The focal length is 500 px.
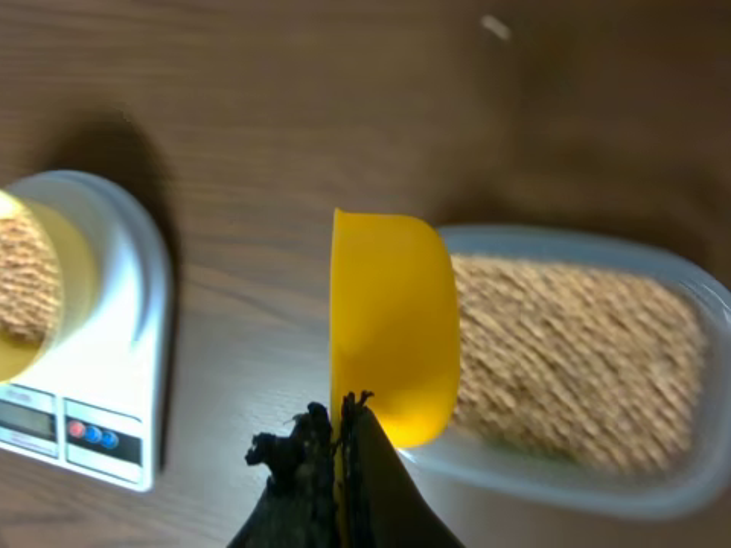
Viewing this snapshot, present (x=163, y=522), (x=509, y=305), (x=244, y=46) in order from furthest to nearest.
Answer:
(x=163, y=522) > (x=244, y=46) > (x=509, y=305)

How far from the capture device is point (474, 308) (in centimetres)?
26.1

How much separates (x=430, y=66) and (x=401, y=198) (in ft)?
0.26

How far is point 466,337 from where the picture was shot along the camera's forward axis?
26.2cm

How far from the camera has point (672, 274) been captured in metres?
0.22

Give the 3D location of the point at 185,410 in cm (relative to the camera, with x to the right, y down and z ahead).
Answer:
(-13.0, 9.8, 34.6)

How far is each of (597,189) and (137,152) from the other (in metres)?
0.29

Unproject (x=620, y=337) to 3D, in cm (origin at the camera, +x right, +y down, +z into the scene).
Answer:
(12.2, 3.0, 24.9)

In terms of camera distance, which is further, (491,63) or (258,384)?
(258,384)

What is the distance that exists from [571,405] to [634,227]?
106mm

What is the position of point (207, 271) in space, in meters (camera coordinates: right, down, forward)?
(-0.108, -0.002, 0.331)

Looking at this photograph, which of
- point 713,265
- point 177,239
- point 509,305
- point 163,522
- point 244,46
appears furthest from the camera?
point 163,522

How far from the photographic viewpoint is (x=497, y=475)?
0.24m

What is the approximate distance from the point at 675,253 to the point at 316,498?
28.4cm

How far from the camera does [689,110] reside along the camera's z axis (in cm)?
27.6

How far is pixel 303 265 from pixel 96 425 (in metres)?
0.19

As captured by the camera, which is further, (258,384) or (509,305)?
(258,384)

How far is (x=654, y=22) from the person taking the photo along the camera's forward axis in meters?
0.27

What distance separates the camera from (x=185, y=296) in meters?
0.34

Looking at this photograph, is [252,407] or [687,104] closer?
[687,104]

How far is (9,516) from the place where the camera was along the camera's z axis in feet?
1.27

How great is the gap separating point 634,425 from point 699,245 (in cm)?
10.8

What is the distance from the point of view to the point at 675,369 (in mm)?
238
